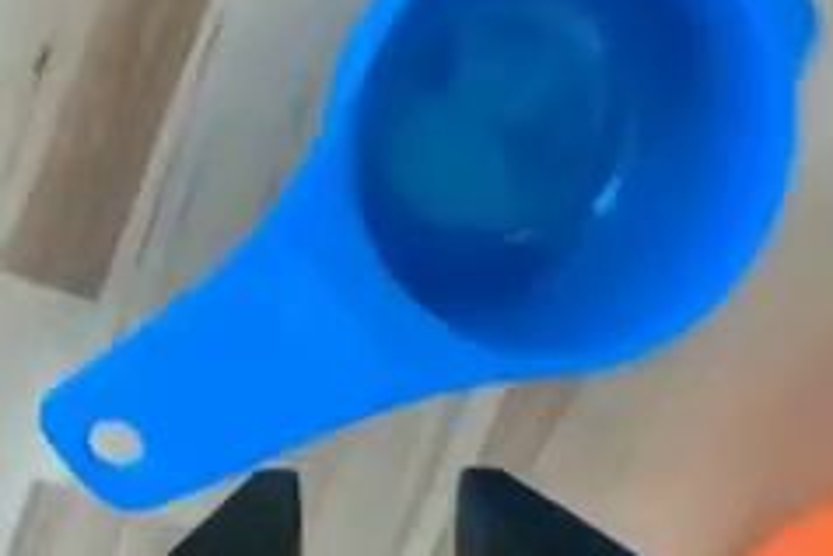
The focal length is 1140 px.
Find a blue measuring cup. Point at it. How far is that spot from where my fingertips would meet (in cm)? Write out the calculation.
Where the fingertips would meet: pixel (393, 526), depth: about 11.0 cm
Blue measuring cup: pixel (516, 225), depth: about 22.3 cm
Ahead = object depth - fingertip depth = 22.3 - 11.0 = 11.3 cm
Right of the fingertips: about 3.5 cm
Down from the fingertips: about -3.9 cm
Total distance = sqrt(ahead^2 + right^2 + down^2) = sqrt(11.3^2 + 3.5^2 + (-3.9)^2) = 12.5 cm
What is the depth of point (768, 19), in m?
0.18
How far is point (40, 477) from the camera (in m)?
0.23
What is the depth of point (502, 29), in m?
0.21
